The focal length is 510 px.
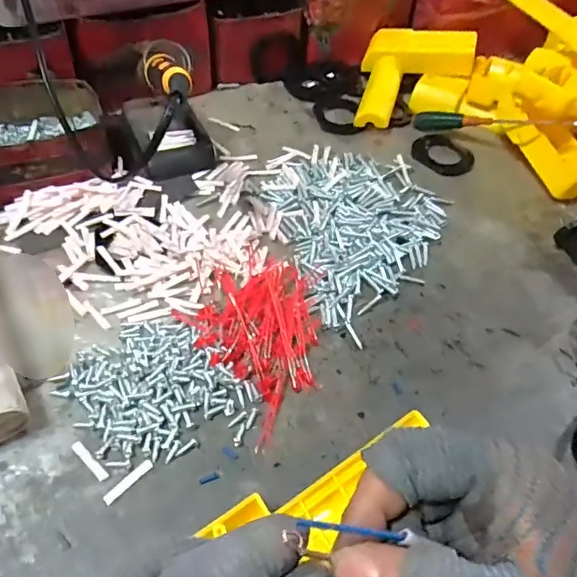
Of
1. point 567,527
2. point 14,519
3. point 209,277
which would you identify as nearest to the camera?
point 567,527

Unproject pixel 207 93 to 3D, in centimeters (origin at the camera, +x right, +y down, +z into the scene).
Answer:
(-8.4, -20.2, 52.8)

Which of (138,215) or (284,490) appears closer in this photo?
(284,490)

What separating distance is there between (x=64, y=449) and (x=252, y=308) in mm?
137

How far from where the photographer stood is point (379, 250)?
388mm

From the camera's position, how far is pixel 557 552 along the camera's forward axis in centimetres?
15.0

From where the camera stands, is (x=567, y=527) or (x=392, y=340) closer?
(x=567, y=527)

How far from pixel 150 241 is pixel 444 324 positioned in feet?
0.719

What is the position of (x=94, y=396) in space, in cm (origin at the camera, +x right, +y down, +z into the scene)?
(-11.3, 6.3, 29.7)

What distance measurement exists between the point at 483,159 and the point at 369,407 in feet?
0.962

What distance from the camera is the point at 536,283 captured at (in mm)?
384

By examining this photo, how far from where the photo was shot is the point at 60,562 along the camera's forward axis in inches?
9.77

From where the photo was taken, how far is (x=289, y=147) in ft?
1.528

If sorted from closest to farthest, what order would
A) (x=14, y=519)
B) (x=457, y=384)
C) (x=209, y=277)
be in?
(x=14, y=519)
(x=457, y=384)
(x=209, y=277)

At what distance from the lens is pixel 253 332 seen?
32.9 centimetres

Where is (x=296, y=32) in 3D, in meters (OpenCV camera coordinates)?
(0.008, -0.264, 0.527)

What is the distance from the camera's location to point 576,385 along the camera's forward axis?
1.089 ft

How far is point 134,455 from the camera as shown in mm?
281

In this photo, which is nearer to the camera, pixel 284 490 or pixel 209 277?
pixel 284 490

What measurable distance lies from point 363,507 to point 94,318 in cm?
23.5

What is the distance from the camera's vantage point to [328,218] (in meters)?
0.410

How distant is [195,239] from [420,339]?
0.181 meters

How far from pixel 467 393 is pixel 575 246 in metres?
0.164
